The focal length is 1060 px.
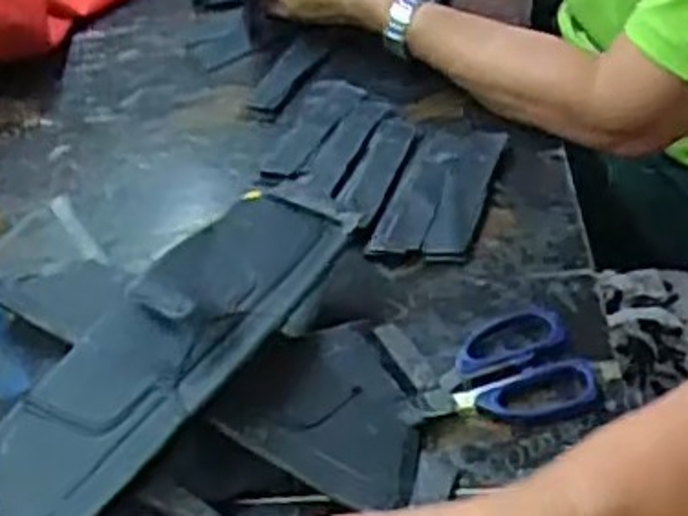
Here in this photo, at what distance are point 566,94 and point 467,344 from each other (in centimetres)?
24.4

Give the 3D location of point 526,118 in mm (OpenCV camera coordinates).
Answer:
(148, -113, 856)

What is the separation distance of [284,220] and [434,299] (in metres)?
0.125

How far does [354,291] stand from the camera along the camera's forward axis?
75.0 centimetres

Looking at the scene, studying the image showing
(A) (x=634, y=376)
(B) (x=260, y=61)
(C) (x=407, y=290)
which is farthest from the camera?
(A) (x=634, y=376)

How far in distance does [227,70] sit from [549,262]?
13.96 inches

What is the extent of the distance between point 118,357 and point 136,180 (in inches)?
10.82

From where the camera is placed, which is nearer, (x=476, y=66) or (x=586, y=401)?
(x=586, y=401)

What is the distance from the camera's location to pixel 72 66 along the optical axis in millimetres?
981

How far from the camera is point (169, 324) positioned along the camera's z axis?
1.998 ft

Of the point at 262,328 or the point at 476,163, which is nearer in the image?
the point at 262,328

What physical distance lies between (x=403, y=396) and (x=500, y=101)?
31.1 cm

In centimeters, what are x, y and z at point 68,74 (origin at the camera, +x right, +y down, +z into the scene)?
(-24.6, -16.4, 97.6)

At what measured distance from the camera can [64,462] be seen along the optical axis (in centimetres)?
58.0

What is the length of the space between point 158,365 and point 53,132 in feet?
1.233

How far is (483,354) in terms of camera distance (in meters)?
0.697

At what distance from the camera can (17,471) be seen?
58.7 centimetres

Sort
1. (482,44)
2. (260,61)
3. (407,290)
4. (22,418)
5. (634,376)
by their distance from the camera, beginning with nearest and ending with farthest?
(22,418), (407,290), (482,44), (260,61), (634,376)

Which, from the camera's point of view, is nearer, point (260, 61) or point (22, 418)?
point (22, 418)

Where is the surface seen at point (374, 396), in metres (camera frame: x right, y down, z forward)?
(0.019, 0.086, 0.659)

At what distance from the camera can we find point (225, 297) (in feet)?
2.122

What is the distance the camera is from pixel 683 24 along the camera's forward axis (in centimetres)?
77.4

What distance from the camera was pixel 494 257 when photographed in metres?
0.770
